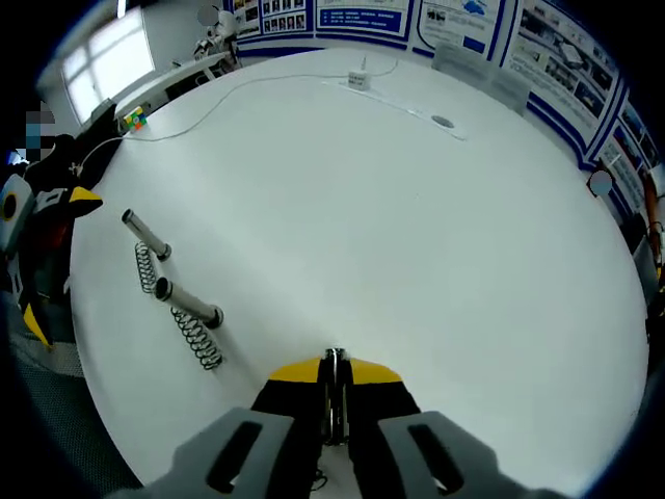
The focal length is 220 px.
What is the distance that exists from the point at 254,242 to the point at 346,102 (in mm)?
276

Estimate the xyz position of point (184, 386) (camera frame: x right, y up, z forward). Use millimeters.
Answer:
(-104, -88, 104)

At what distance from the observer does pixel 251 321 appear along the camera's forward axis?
13.1 cm

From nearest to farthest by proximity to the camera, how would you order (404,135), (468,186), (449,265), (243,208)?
(449,265)
(243,208)
(468,186)
(404,135)

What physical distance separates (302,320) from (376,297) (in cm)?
5.0

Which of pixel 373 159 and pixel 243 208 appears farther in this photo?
pixel 373 159

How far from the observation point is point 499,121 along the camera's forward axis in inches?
13.48

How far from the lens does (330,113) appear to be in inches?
10.23

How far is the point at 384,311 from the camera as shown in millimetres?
136

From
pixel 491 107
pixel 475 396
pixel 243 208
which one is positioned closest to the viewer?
pixel 475 396

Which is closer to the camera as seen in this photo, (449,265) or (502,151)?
(449,265)

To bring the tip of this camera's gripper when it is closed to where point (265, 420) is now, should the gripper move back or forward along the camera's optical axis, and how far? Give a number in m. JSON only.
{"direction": "back", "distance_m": 0.074}

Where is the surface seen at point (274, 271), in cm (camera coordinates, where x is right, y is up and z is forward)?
(-4.2, -1.0, 14.8)

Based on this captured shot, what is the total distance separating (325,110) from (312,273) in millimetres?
252

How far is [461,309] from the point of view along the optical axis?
0.449 ft

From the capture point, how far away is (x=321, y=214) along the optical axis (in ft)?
0.56

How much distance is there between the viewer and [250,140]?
226 mm

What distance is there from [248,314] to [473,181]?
0.26m

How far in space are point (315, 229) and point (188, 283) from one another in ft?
0.36

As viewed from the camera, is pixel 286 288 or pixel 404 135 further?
pixel 404 135

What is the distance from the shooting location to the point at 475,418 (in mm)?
98

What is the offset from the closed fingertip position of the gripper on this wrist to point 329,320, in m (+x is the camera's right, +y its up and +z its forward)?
(-0.008, 0.022, 0.008)

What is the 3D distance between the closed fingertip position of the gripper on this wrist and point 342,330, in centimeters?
1.8

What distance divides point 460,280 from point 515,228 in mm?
114

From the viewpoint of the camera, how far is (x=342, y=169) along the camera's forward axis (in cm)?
19.8

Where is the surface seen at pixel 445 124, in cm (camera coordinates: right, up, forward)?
(17.4, 21.3, 27.1)

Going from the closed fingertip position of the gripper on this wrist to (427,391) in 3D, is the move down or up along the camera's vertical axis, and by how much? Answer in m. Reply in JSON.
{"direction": "down", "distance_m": 0.023}
